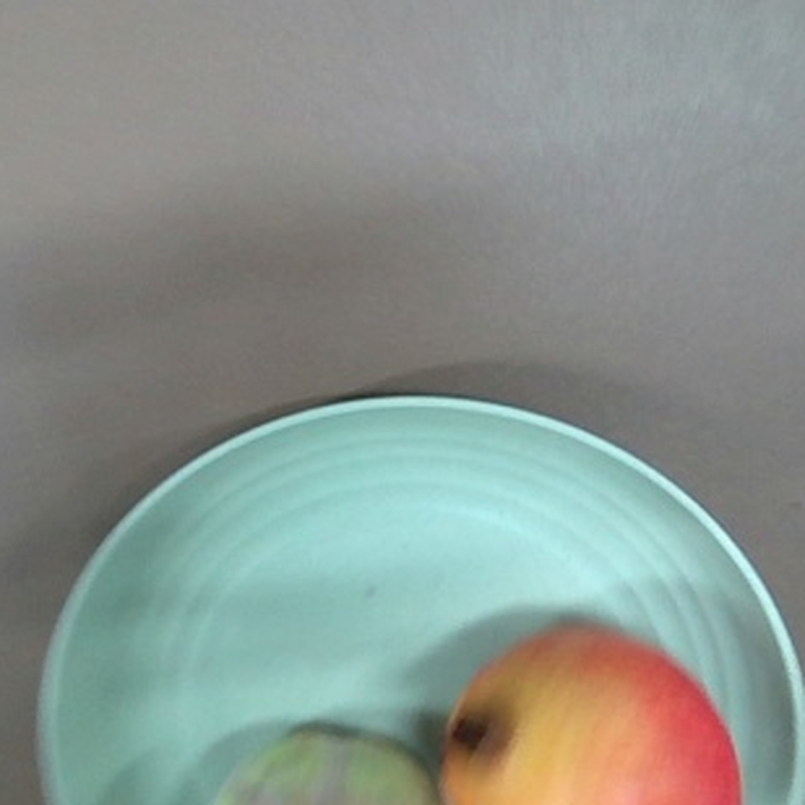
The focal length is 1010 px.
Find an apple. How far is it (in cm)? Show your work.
Pixel: (579, 735)
Endpoints: (441, 764), (738, 764)
Apparent span = 738 - 441 = 297 px
Actual span: about 7.8 cm
Distance from the camera = focal length * actual span / apparent span = 1010 * 7.8 / 297 = 26.5 cm
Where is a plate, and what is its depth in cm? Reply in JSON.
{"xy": [326, 569], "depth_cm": 31.5}
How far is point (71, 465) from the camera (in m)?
0.32
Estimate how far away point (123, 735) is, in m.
0.33
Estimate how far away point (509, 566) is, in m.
0.31
